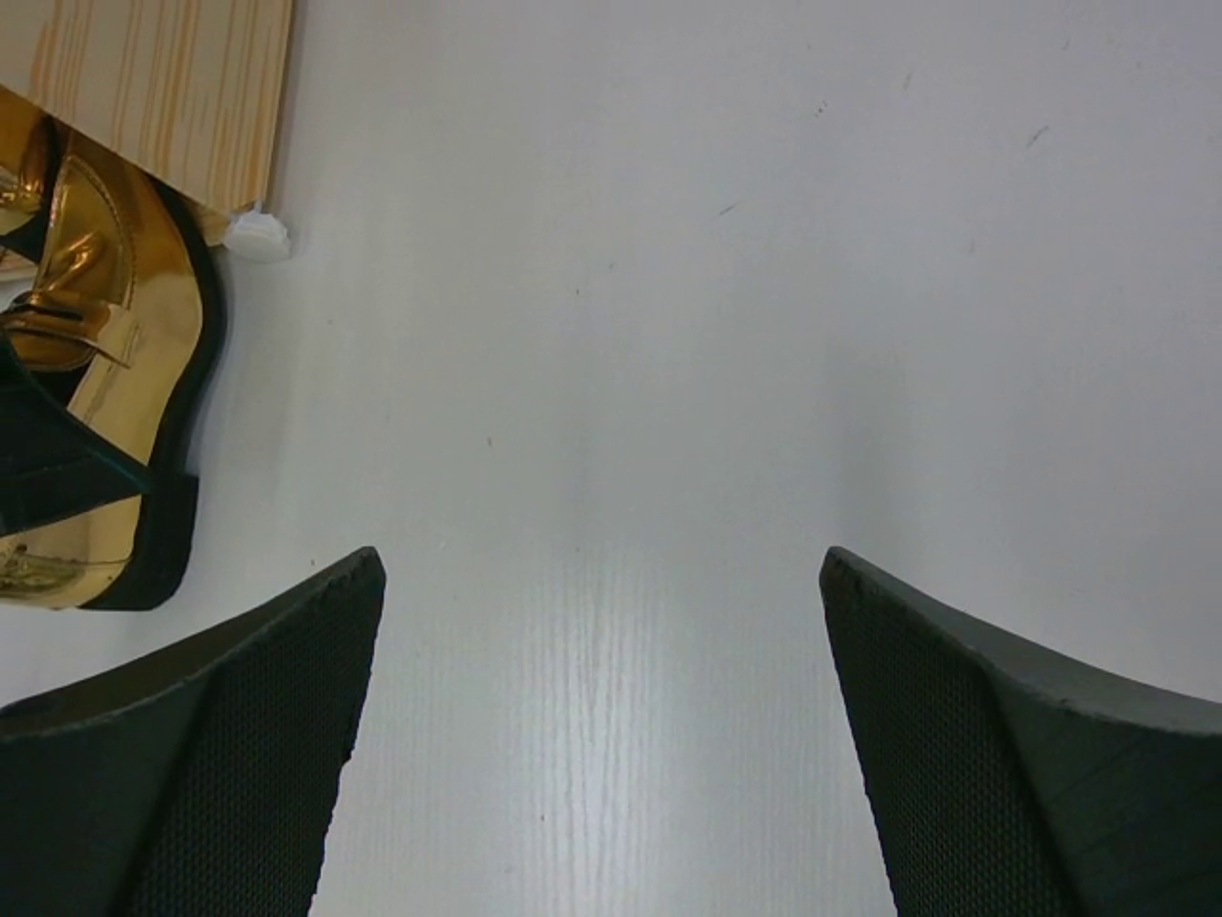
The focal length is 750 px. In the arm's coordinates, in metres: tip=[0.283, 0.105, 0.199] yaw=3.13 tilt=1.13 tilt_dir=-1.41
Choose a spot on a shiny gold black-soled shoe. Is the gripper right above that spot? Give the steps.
Shiny gold black-soled shoe: pixel (117, 333)
Spot straight below the gripper: (746, 603)
Gap right in the image ≈ -0.315 m
Gap up in the image ≈ 0.144 m
Image right, in the arm's axes = (cos(yaw), sin(yaw)) = (cos(3.13), sin(3.13)) = (-1.000, 0.012)
Image up, in the arm's axes = (-sin(yaw), cos(yaw)) = (-0.012, -1.000)
Move = gap right · image right + gap up · image up = -0.315 · (-1.000, 0.012) + 0.144 · (-0.012, -1.000) = (0.313, -0.148) m
Goal = tip + move = (0.283, 0.105) + (0.313, -0.148) = (0.596, -0.043) m
Length of the move = √(0.313² + (-0.148)²) = 0.346 m
Lined up (within 0.02 m)? 0.346 ≥ 0.02, so no
